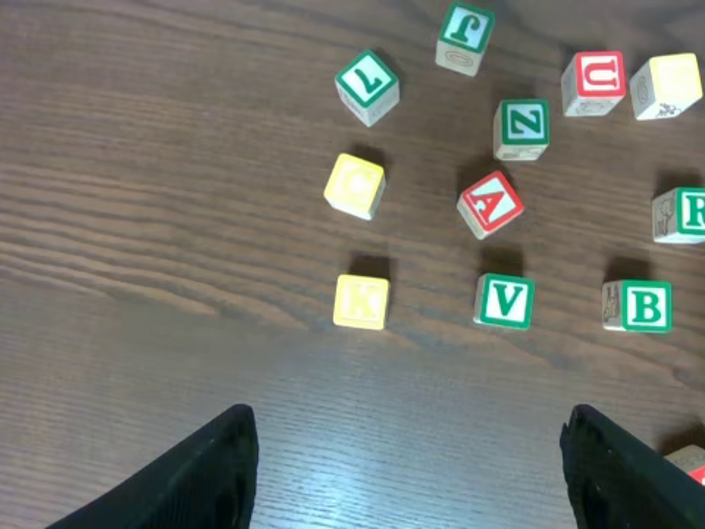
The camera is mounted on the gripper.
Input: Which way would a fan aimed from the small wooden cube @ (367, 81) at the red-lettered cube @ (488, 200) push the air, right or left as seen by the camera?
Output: right
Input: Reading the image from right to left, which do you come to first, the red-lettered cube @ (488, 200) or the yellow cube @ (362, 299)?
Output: the red-lettered cube
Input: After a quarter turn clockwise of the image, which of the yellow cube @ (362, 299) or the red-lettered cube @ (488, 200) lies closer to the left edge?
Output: the yellow cube
